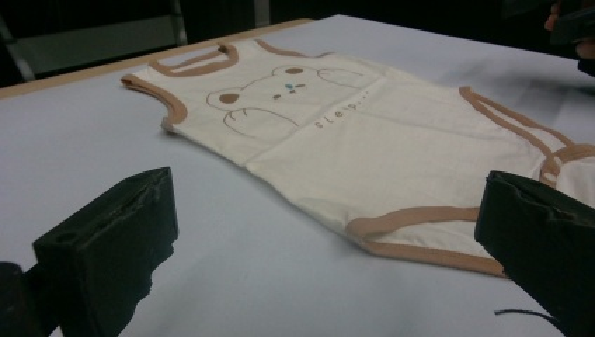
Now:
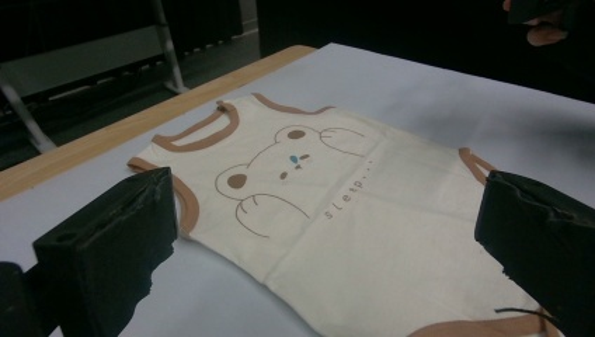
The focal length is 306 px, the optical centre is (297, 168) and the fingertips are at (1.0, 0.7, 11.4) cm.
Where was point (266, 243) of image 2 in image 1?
[251, 140]
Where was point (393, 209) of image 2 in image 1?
[387, 125]
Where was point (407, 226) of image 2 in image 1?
[400, 137]
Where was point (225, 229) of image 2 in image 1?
[210, 128]
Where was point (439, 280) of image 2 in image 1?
[430, 176]
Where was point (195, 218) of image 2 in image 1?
[182, 119]
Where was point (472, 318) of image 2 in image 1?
[461, 205]
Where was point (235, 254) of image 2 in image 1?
[217, 144]
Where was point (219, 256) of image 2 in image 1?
[201, 147]
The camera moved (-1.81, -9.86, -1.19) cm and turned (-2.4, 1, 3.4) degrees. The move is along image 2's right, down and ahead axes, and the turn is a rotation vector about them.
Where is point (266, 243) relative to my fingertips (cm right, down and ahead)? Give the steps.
Same point in image 1: (251, 140)
Lens distortion: small
Without the rotation = (251, 140) rotated by (2.4, -1, -3.4) degrees = (243, 130)
Disparity in y = 130 - 243 = -113 px
Pixels from centre = 130 - 168 = -38 px
Depth = (focal length * move down - pixels from centre * move ahead) / disparity = (306 * (-9.86) - (-38) * (-1.19)) / (-113) = (-3017.16 - 45.22) / (-113) = -3062.38 / (-113) = 27.1 cm
Right of the camera = (x - centre x) * depth / focal length = (266 - 297) * 27.1 / 306 = -2.7 cm
Down from the camera = (y - centre y) * depth / focal length = (243 - 168) * 27.1 / 306 = 6.6 cm
From the fingertips = (right, down, depth) - fingertips = (-2.7, 6.6, 27.1) - (1.0, 0.7, 11.4) = (-3.7, 5.9, 15.7) cm
Between the fingers? no
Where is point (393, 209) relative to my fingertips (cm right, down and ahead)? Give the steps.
Same point in image 1: (387, 125)
Lens distortion: small
Without the rotation = (387, 125) rotated by (2.4, -1, -3.4) degrees = (379, 107)
Disparity in y = 107 - 209 = -102 px
Pixels from centre = 107 - 168 = -61 px
Depth = (focal length * move down - pixels from centre * move ahead) / disparity = (306 * (-9.86) - (-61) * (-1.19)) / (-102) = (-3017.16 - 72.59) / (-102) = -3089.75 / (-102) = 30.3 cm
Right of the camera = (x - centre x) * depth / focal length = (393 - 297) * 30.3 / 306 = 9.5 cm
Down from the camera = (y - centre y) * depth / focal length = (209 - 168) * 30.3 / 306 = 4.1 cm
From the fingertips = (right, down, depth) - fingertips = (9.5, 4.1, 30.3) - (1.0, 0.7, 11.4) = (8.5, 3.4, 18.9) cm
Between the fingers? no
